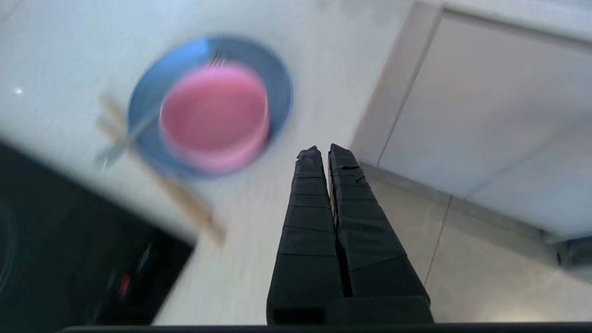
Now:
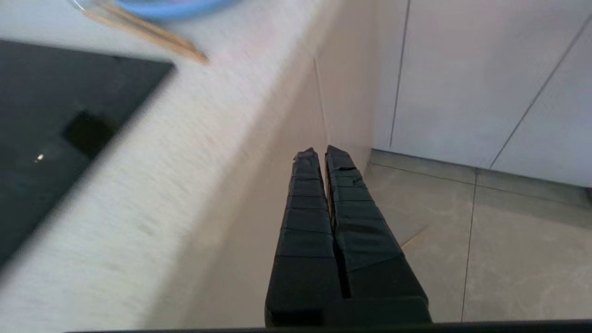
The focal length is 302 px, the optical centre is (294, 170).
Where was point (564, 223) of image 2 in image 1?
[514, 251]
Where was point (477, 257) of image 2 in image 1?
[437, 273]
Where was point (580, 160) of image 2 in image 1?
[540, 209]
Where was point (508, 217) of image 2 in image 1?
[470, 240]
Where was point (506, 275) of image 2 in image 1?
[457, 291]
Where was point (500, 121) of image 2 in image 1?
[479, 170]
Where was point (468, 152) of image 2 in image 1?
[447, 183]
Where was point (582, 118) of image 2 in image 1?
[547, 183]
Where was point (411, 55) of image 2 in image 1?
[409, 107]
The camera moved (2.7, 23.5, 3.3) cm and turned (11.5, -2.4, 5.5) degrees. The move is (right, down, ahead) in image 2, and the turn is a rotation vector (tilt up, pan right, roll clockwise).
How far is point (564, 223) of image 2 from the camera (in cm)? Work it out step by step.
Same point in image 1: (514, 251)
Lens distortion: small
Without the rotation = (514, 251) rotated by (-11.5, 2.4, -5.5) degrees = (562, 299)
Disparity in y = 299 - 223 = 76 px
Pixels from centre = 299 - 170 = 129 px
Depth = (focal length * move down - pixels from centre * move ahead) / disparity = (302 * 23.5 - 129 * 3.3) / 76 = (7097 - 425.7) / 76 = 6671.3 / 76 = 87.8 cm
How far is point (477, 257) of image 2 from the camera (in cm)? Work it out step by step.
Same point in image 1: (437, 273)
Lens distortion: small
Without the rotation = (437, 273) rotated by (-11.5, 2.4, -5.5) degrees = (481, 333)
Disparity in y = 333 - 257 = 76 px
Pixels from centre = 333 - 170 = 163 px
Depth = (focal length * move down - pixels from centre * move ahead) / disparity = (302 * 23.5 - 163 * 3.3) / 76 = (7097 - 537.9) / 76 = 6559.1 / 76 = 86.3 cm
